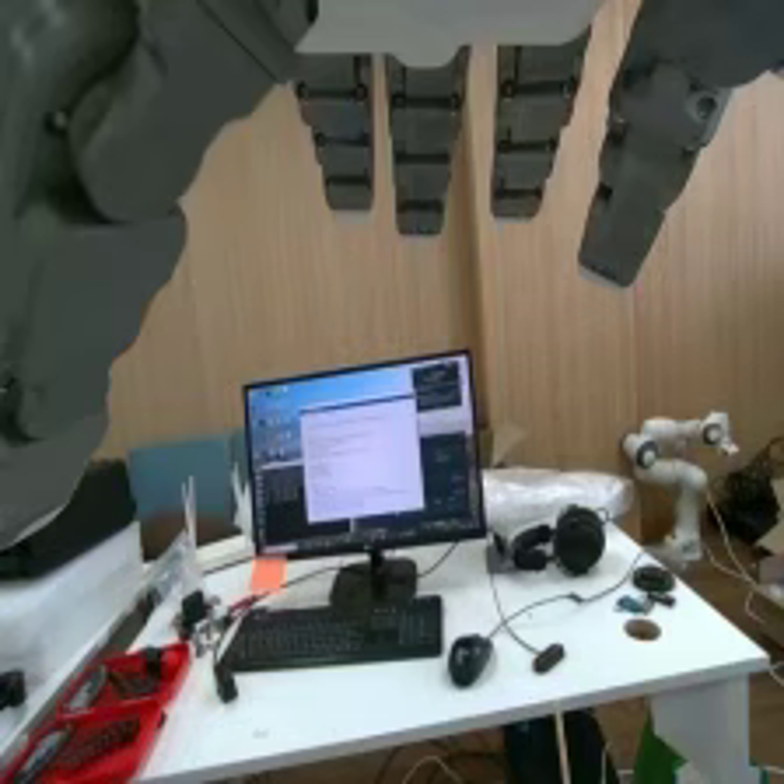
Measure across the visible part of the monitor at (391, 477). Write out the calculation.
Actual span ≈ 50.6 cm
Edges: (255, 491), (478, 469)
Apparent span = √((478 - 255)² + (491 - 469)²) = 224 px
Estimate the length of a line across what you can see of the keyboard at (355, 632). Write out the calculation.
Actual span ≈ 41.8 cm
Edges: (231, 643), (440, 626)
Apparent span = √((440 - 231)² + (643 - 626)²) = 210 px
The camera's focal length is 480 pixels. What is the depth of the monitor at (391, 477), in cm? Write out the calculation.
Distance = focal length · actual span / apparent span = 480 · 50.6 / 224 = 108.4 cm
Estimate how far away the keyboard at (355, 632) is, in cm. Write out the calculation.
Distance = focal length · actual span / apparent span = 480 · 41.8 / 210 = 95.5 cm
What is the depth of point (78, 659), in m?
1.015
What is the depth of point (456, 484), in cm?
105.5
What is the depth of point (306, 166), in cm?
258.9
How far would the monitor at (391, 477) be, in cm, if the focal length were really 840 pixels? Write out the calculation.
Distance = focal length · actual span / apparent span = 840 · 50.6 / 224 = 189.8 cm
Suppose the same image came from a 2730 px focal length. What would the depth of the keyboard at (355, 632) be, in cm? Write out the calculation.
Distance = focal length · actual span / apparent span = 2730 · 41.8 / 210 = 543.4 cm
